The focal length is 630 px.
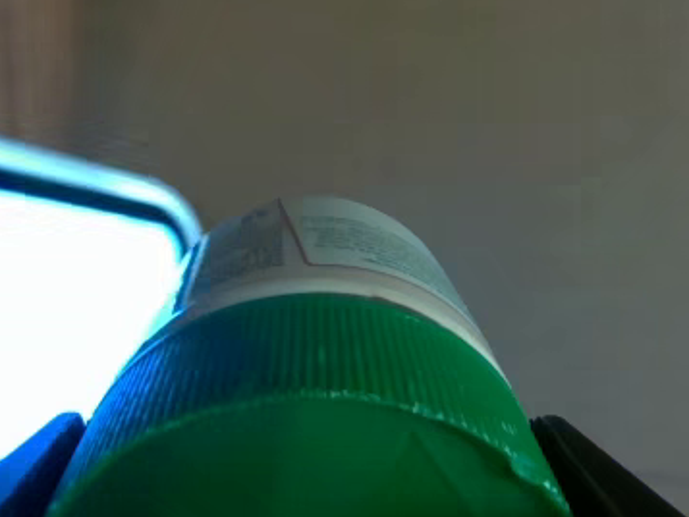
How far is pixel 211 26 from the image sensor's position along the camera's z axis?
0.892 feet

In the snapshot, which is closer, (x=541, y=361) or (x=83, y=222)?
(x=83, y=222)

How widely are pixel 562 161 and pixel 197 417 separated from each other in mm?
184

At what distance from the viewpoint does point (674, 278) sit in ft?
0.662

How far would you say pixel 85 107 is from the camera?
280 millimetres

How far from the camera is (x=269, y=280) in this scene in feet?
0.293

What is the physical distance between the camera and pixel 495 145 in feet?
0.741

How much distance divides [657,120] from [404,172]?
3.44 inches

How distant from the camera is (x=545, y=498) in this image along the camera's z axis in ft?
0.235

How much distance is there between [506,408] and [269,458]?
31 mm

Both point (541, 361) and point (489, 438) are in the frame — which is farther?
point (541, 361)

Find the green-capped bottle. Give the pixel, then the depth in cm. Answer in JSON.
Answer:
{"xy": [319, 253], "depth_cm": 9.7}

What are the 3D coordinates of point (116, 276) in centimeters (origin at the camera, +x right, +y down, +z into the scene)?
(-6.2, 0.5, 16.9)

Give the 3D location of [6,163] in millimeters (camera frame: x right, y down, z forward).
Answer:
(-80, -23, 144)

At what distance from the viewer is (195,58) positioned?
0.271 m

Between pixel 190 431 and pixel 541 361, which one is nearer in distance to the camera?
pixel 190 431

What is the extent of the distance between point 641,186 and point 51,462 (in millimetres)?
194

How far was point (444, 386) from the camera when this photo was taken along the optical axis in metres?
0.073
